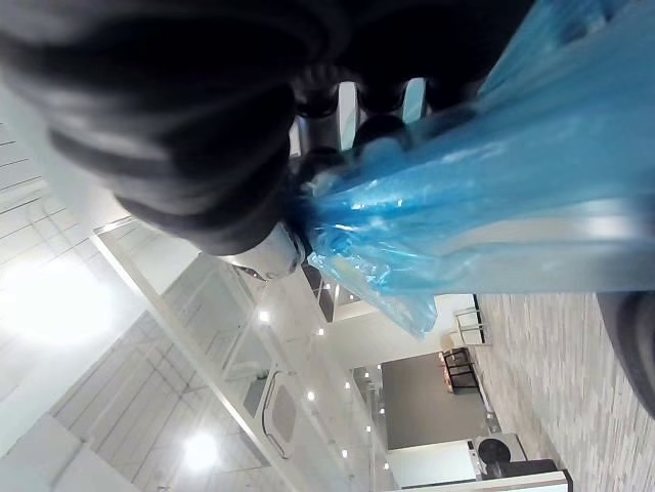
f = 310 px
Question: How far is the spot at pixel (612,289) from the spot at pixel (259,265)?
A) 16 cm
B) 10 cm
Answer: B)

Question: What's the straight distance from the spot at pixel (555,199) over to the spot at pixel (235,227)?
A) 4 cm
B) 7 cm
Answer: B)

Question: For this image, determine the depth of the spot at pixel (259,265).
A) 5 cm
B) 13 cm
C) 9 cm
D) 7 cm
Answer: C)

